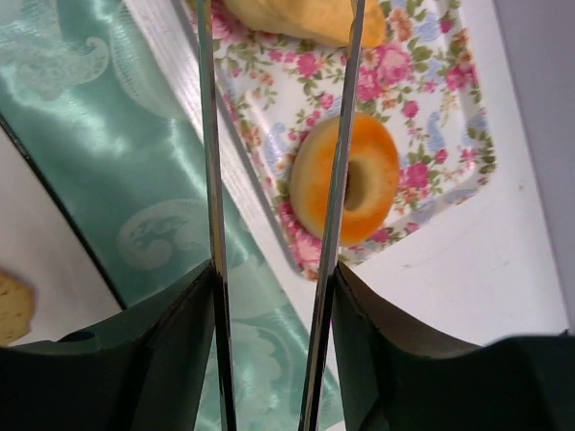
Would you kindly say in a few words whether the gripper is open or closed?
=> It is open.
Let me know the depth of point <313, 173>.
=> 26.1 cm
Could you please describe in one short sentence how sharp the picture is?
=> The picture is rather soft and slightly blurry, though the main shapes and colours are still clear.
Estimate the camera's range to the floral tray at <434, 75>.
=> 32.4 cm
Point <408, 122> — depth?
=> 32.1 cm
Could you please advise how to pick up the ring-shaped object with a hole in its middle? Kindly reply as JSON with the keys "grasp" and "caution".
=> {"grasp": "Place one finger in the central hole and the other outside the ring, then close gently, or grip across the outer sides if the fingers open wide enough.", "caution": "Use light force in case it is soft, and avoid pressing down on the surface beneath it."}
